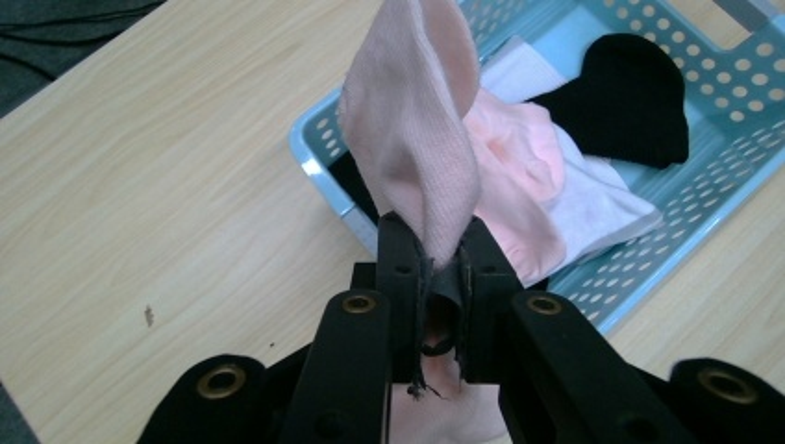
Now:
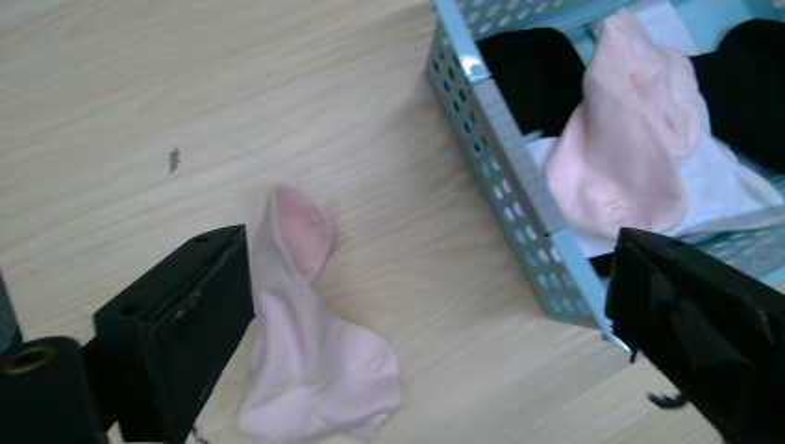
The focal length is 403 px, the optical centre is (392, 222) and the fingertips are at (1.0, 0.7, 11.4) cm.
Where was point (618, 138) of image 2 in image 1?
[495, 197]
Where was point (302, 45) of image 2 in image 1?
[224, 186]
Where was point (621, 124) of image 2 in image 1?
[494, 187]
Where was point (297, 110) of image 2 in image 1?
[233, 243]
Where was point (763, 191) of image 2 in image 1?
[633, 206]
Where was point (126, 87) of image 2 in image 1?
[97, 267]
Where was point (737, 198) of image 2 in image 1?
[615, 215]
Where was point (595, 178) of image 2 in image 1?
[494, 228]
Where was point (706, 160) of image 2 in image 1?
[579, 189]
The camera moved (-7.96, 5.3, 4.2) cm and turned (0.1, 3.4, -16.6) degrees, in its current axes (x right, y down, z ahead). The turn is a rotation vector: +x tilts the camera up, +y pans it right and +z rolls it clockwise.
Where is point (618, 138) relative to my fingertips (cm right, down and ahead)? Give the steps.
In image 1: (495, 197)
Lens distortion: small
Corrected for the turn = (495, 197) rotated by (-0.1, -3.4, 16.6) degrees = (473, 225)
Parallax in x = 473 - 618 = -145 px
Pixels from centre = 473 - 392 = 81 px
Depth = (focal length * move right - pixels from centre * move ahead) / parallax = (403 * (-7.96) - 81 * 4.2) / (-145) = (-3207.88 - 340.2) / (-145) = -3548.08 / (-145) = 24.5 cm
Right of the camera = (x - centre x) * depth / focal length = (618 - 392) * 24.5 / 403 = 13.7 cm
Down from the camera = (y - centre y) * depth / focal length = (138 - 222) * 24.5 / 403 = -5.1 cm
Offset = (right, down, depth) - fingertips = (13.7, -5.1, 24.5) - (1.0, 0.7, 11.4) = (12.7, -5.8, 13.1) cm
Would the fingertips close on that exact spot? no
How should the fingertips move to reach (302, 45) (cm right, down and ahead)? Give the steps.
In image 1: (224, 186)
Lens distortion: small
Corrected for the turn = (224, 186) rotated by (-0.1, -3.4, 16.6) degrees = (213, 135)
Parallax in y = 135 - 45 = 90 px
Pixels from centre = 135 - 222 = -87 px
Depth = (focal length * move down - pixels from centre * move ahead) / parallax = (403 * 5.3 - (-87) * 4.2) / 90 = (2135.9 - (-365.4)) / 90 = 2501.3 / 90 = 27.8 cm
Right of the camera = (x - centre x) * depth / focal length = (302 - 392) * 27.8 / 403 = -6.2 cm
Down from the camera = (y - centre y) * depth / focal length = (45 - 222) * 27.8 / 403 = -12.2 cm
Offset = (right, down, depth) - fingertips = (-6.2, -12.2, 27.8) - (1.0, 0.7, 11.4) = (-7.2, -12.9, 16.4) cm
Would the fingertips close on that exact spot? no
